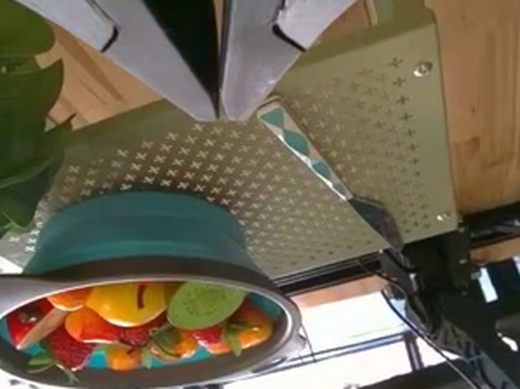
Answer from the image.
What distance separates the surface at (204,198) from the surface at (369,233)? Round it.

~14 cm

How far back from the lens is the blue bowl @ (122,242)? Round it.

~30 cm

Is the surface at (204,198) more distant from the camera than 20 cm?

yes

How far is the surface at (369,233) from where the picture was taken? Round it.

~44 cm

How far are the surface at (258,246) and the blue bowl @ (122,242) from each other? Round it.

~15 cm

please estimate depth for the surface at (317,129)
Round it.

~33 cm

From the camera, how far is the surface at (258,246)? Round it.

~44 cm

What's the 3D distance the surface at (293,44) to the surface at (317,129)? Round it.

~26 cm

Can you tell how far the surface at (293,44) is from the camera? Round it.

~7 cm

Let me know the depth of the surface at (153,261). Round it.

~29 cm

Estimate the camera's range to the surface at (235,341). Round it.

~37 cm

